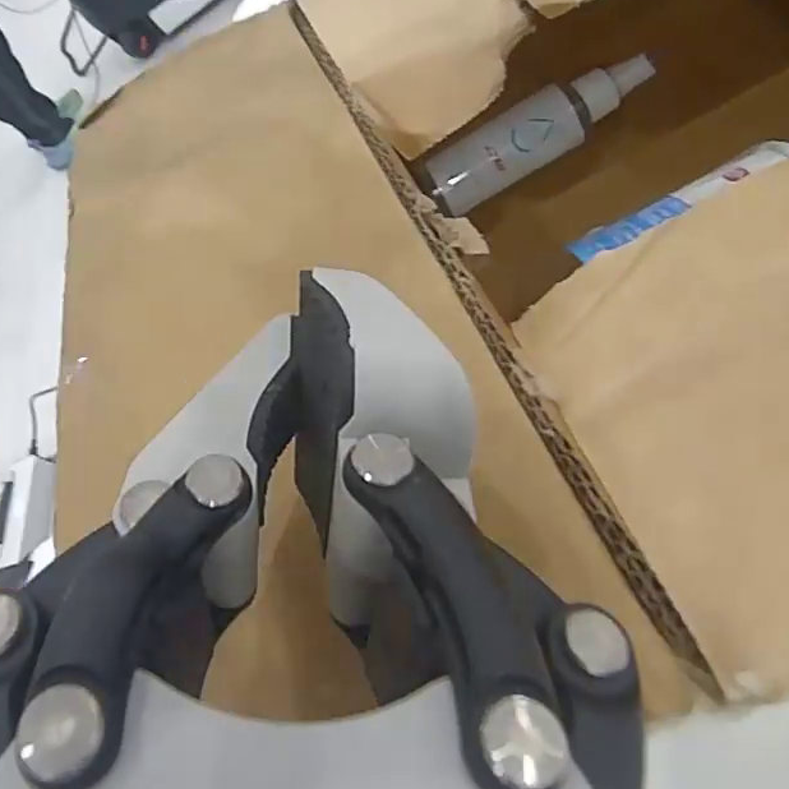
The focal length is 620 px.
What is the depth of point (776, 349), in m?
0.124
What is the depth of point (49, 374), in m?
1.554
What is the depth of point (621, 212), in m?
0.318
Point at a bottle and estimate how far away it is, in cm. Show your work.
Pixel: (548, 124)
Opposite edges: (525, 101), (557, 156)
Size in pixels = √((557 - 525)² + (156 - 101)²) = 64 px
Physical size ≈ 3.4 cm
Distance from the camera = focal length · physical size / size in pixels = 620 · 3.4 / 64 = 32.9 cm
